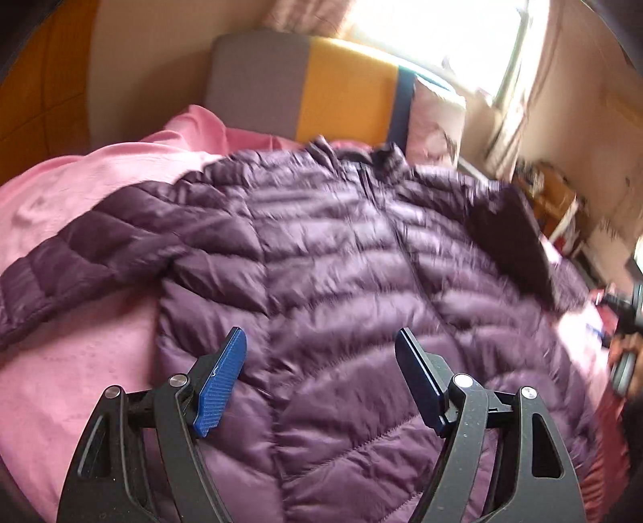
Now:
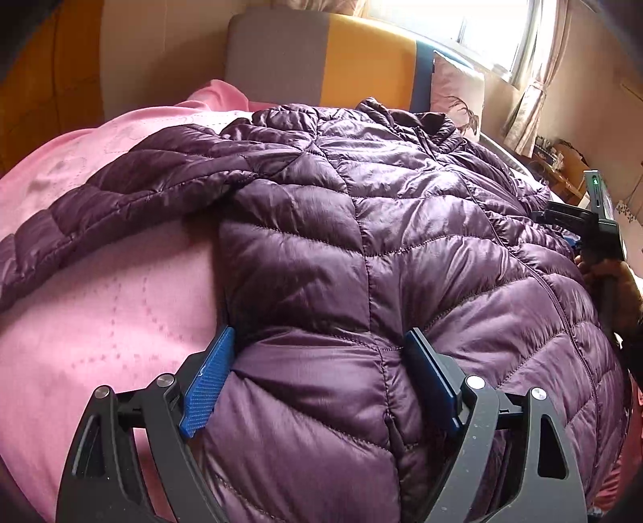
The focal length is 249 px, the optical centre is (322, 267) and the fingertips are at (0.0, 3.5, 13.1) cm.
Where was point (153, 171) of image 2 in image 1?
[109, 244]
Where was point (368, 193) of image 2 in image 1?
[282, 257]
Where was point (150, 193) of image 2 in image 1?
[106, 271]
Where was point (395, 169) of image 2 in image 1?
[319, 223]
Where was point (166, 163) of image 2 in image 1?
[118, 238]
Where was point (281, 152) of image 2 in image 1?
[210, 221]
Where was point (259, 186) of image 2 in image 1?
[189, 257]
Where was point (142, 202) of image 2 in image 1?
[100, 279]
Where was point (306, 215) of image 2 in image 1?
[222, 285]
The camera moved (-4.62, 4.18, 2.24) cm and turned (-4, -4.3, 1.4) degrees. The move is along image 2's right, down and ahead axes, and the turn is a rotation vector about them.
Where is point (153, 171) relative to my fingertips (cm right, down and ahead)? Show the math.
Same point in image 1: (109, 244)
Lens distortion: too large to triangulate
Estimated depth: about 13.9 cm
Right of the camera: about -12.2 cm
Down from the camera: about -6.9 cm
Offset = (right, down, depth) - fingertips = (-12.2, -6.9, 13.9) - (0.0, 3.5, 13.1) = (-12.2, -10.4, 0.8) cm
Would closing now pinch that exact spot? no
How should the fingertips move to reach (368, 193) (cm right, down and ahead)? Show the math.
Same point in image 1: (282, 257)
Lens distortion: small
Without the rotation = (282, 257) rotated by (4, 4.3, -1.4) degrees = (300, 240)
Disparity in x = 300 - 368 = -68 px
Pixels from centre = 300 - 322 = -22 px
Depth = (focal length * move right - pixels from centre * move ahead) / disparity = (249 * (-4.62) - (-22) * 2.24) / (-68) = (-1150.38 - (-49.28)) / (-68) = -1101.1 / (-68) = 16.2 cm
Right of the camera: about 3.2 cm
Down from the camera: about -5.0 cm
Offset = (right, down, depth) - fingertips = (3.2, -5.0, 16.2) - (0.0, 3.5, 13.1) = (3.2, -8.5, 3.1) cm
Would closing now pinch that exact spot? no
